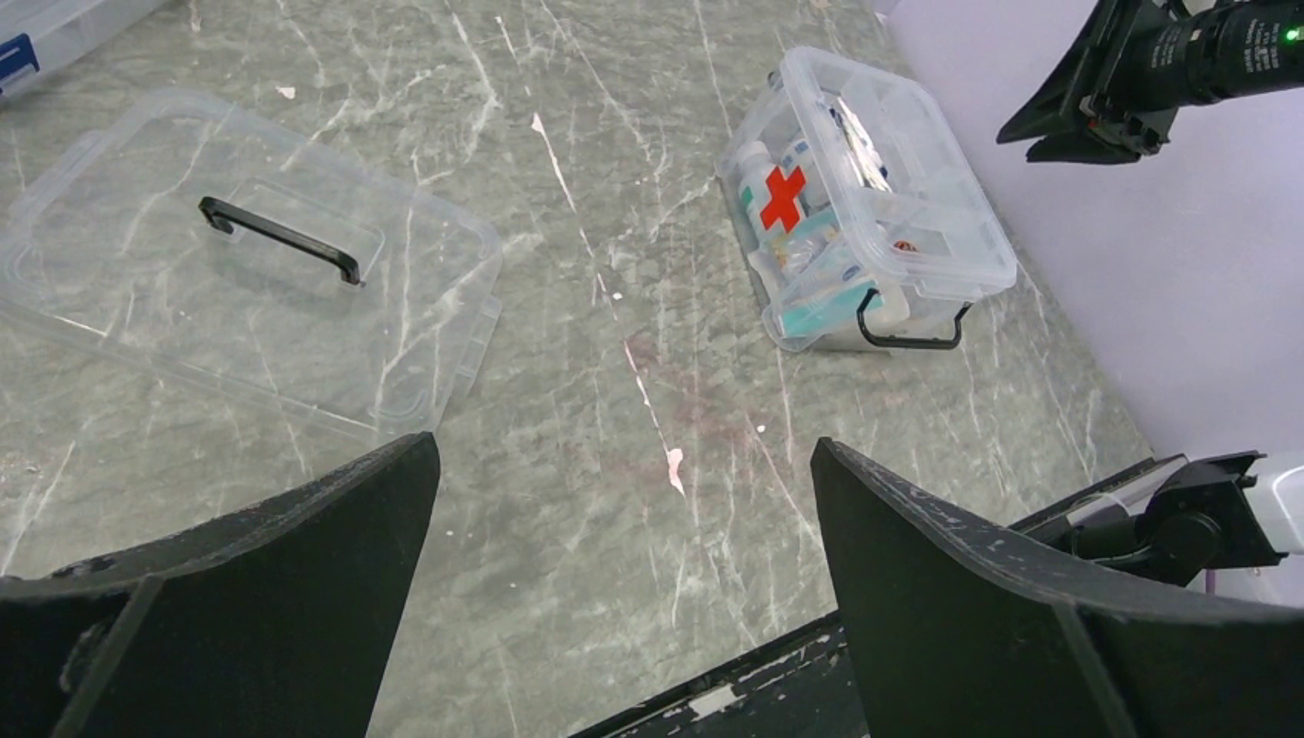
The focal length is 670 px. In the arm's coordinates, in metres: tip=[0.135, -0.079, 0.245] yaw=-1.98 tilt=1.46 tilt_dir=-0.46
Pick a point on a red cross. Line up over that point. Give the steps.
Red cross: pixel (785, 188)
Going straight down, the gripper lands at: (423, 631)
Offset right in the picture ≈ 0.197 m
Offset up in the picture ≈ 0.335 m
Picture right, in the arm's axes = (cos(yaw), sin(yaw)) = (cos(-1.98), sin(-1.98)) = (-0.398, -0.917)
Picture up, in the arm's axes = (-sin(yaw), cos(yaw)) = (0.917, -0.398)
Move = offset right * picture right + offset up * picture up = 0.197 * (-0.398, -0.917) + 0.335 * (0.917, -0.398) = (0.229, -0.314) m
New position = tip + move = (0.135, -0.079) + (0.229, -0.314) = (0.364, -0.393) m
Distance to move = sqrt(0.229^2 + (-0.314)^2) = 0.389 m
Lined up before moving (within 0.02 m)? 0.389 >= 0.02, so no
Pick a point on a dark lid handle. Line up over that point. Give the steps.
Dark lid handle: pixel (219, 211)
Going straight down, the gripper lands at: (423, 631)
Offset right in the picture ≈ -0.145 m
Offset up in the picture ≈ 0.175 m
Picture right, in the arm's axes = (cos(yaw), sin(yaw)) = (cos(-1.98), sin(-1.98)) = (-0.398, -0.917)
Picture up, in the arm's axes = (-sin(yaw), cos(yaw)) = (0.917, -0.398)
Move = offset right * picture right + offset up * picture up = -0.145 * (-0.398, -0.917) + 0.175 * (0.917, -0.398) = (0.218, 0.063) m
New position = tip + move = (0.135, -0.079) + (0.218, 0.063) = (0.353, -0.016) m
Distance to move = sqrt(0.218^2 + 0.063^2) = 0.227 m
Lined up before moving (within 0.02 m)? 0.227 >= 0.02, so no
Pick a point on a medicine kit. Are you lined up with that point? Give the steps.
Medicine kit: pixel (871, 237)
Going straight down, the gripper lands at: (423, 631)
Offset right in the picture ≈ 0.219 m
Offset up in the picture ≈ 0.250 m
Picture right, in the arm's axes = (cos(yaw), sin(yaw)) = (cos(-1.98), sin(-1.98)) = (-0.398, -0.917)
Picture up, in the arm's axes = (-sin(yaw), cos(yaw)) = (0.917, -0.398)
Move = offset right * picture right + offset up * picture up = 0.219 * (-0.398, -0.917) + 0.250 * (0.917, -0.398) = (0.142, -0.300) m
New position = tip + move = (0.135, -0.079) + (0.142, -0.300) = (0.277, -0.379) m
Distance to move = sqrt(0.142^2 + (-0.300)^2) = 0.332 m
Lined up (within 0.02 m)? 0.332 >= 0.02, so no
